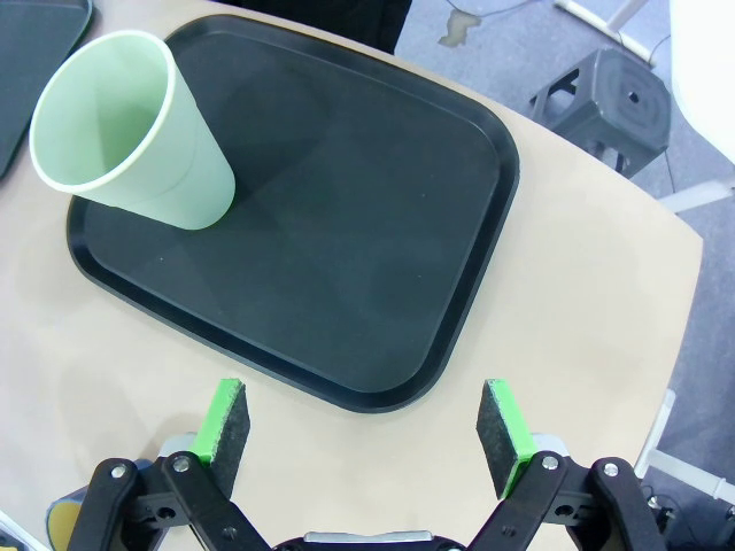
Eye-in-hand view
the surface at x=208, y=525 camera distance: 71 millimeters
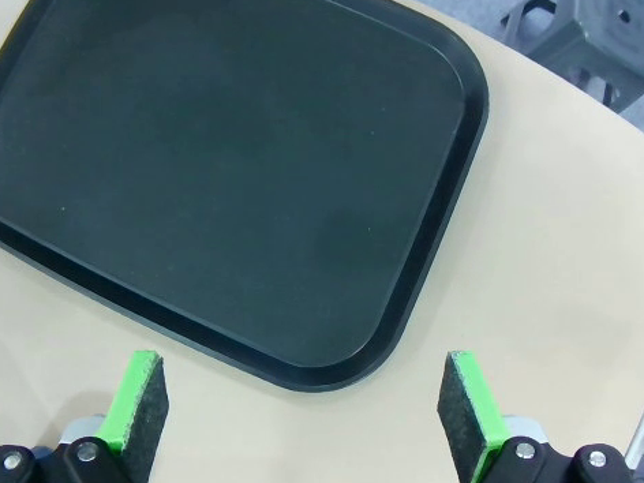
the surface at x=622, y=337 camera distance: 335 millimeters
